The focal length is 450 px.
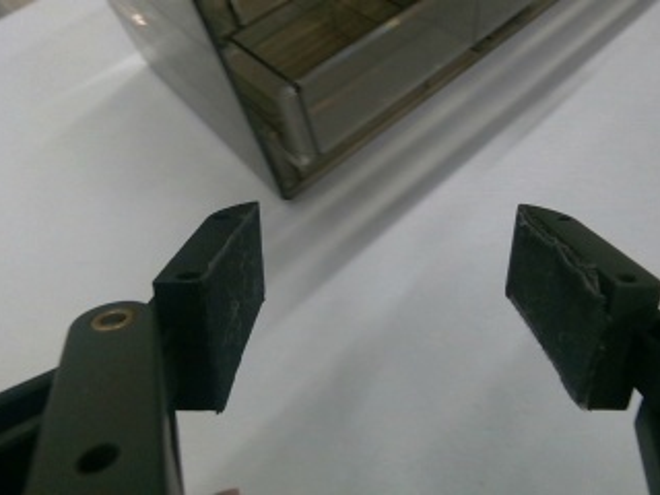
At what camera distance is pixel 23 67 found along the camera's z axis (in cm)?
26.8

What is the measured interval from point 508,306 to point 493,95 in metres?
0.101

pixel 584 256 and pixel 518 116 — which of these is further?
pixel 518 116

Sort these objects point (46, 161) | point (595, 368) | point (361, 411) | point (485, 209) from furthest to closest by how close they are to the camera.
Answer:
point (46, 161), point (485, 209), point (361, 411), point (595, 368)

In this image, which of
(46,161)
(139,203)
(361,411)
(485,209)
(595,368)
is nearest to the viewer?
(595,368)

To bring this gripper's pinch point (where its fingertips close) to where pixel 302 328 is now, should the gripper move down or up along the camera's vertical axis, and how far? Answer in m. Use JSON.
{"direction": "down", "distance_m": 0.033}

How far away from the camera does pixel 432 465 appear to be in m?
0.130

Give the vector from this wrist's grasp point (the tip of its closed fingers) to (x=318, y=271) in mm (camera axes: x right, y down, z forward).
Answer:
(-16, 13, 61)

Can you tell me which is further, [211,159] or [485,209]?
[211,159]

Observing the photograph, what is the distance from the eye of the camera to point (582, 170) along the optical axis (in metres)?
0.169

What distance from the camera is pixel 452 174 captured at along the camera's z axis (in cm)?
17.9

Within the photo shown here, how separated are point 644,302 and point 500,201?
104 mm

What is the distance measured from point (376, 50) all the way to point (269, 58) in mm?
33

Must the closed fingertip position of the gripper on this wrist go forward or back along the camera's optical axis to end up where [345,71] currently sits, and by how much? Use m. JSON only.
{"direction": "forward", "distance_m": 0.021}

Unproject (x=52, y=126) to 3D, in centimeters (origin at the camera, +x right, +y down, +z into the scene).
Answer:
(-14.1, -6.2, 23.6)

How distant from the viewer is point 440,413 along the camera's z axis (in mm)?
136

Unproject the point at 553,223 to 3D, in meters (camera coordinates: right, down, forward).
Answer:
(0.047, -0.005, 0.092)

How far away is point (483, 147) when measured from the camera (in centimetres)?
18.4

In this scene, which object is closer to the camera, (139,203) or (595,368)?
(595,368)

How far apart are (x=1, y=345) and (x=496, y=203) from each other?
19.6 cm

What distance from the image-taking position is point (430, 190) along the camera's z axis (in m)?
0.177

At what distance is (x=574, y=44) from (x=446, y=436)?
0.187 metres

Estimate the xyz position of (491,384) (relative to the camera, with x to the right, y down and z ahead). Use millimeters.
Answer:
(51, 43, 138)

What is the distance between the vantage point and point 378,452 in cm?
13.4

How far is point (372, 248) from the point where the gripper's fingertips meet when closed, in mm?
62

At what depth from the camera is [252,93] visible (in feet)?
0.451

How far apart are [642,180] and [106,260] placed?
21.4 cm
